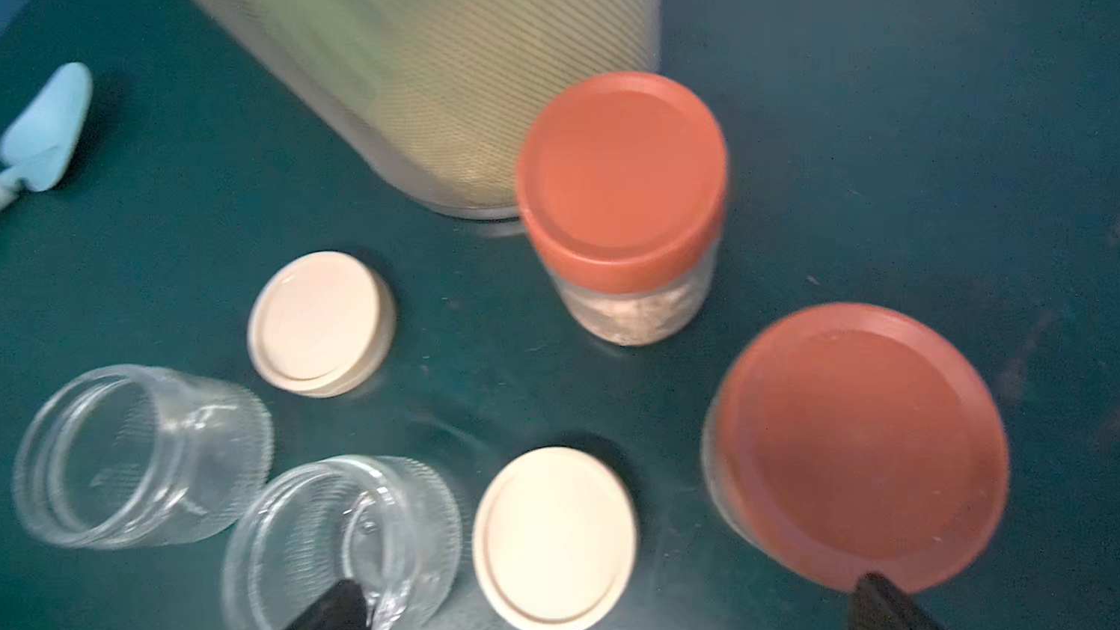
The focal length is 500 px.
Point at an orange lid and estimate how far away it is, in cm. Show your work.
Position in the image: (863, 459)
Opposite edges: (714, 447), (1006, 447)
Apparent size = 1006 - 714 = 292 px
Actual size: about 8.4 cm
Depth = focal length * actual size / apparent size = 500 * 8.4 / 292 = 14.4 cm
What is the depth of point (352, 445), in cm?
28.9
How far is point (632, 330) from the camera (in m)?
0.24
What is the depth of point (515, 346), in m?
0.29
